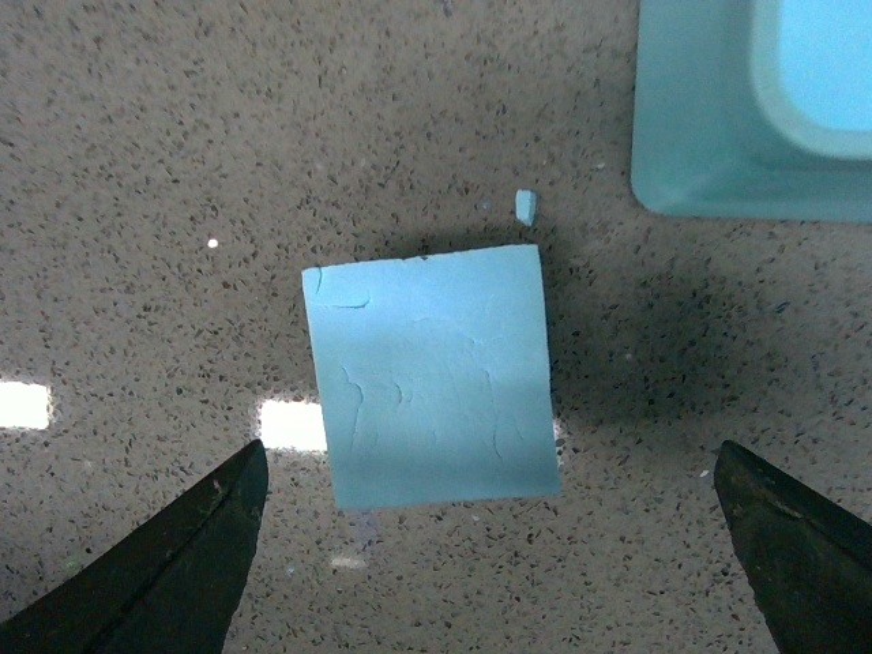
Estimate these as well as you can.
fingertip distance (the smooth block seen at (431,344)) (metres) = 0.037
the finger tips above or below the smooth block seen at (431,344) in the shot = below
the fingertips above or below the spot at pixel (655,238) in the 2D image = below
